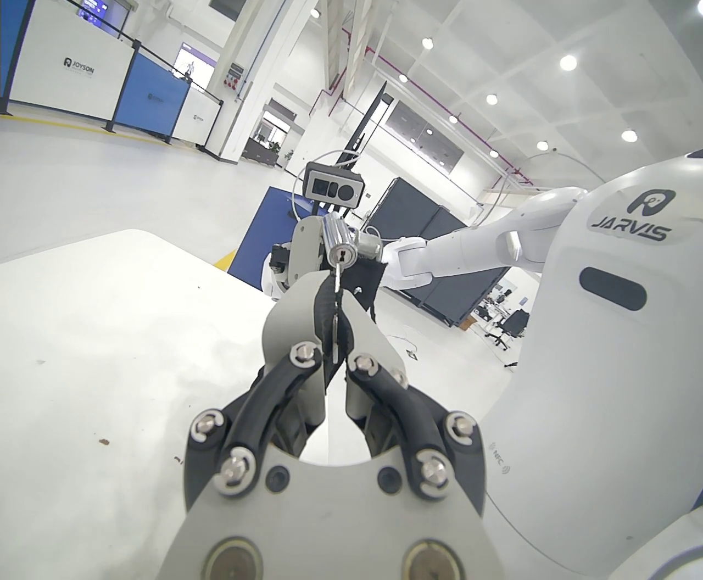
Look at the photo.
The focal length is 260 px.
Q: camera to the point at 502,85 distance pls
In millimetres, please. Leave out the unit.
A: 4198
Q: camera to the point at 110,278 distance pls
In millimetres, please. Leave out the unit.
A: 480
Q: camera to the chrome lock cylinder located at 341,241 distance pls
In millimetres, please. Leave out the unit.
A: 166
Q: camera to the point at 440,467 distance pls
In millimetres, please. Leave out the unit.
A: 61
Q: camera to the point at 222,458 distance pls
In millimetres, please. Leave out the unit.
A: 64
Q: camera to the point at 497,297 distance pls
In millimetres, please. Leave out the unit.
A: 5499
